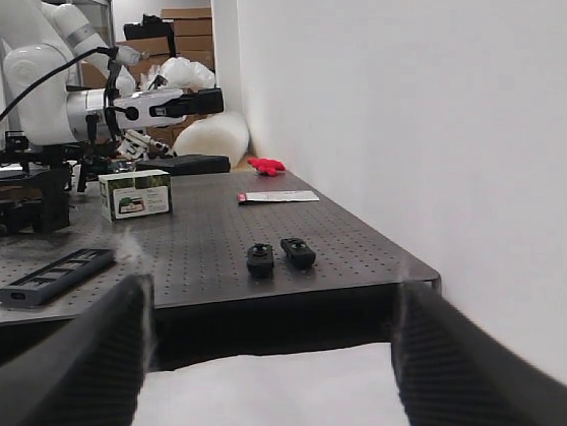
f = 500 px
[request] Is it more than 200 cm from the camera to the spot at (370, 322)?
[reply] no
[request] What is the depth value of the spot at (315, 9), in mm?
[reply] approx. 1273 mm
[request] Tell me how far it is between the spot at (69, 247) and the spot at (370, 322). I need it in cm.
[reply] approx. 55.8 cm
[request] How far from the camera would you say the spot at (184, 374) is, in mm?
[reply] approx. 585 mm
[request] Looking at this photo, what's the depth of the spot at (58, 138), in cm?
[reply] approx. 73.6 cm
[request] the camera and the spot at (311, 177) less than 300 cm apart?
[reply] yes
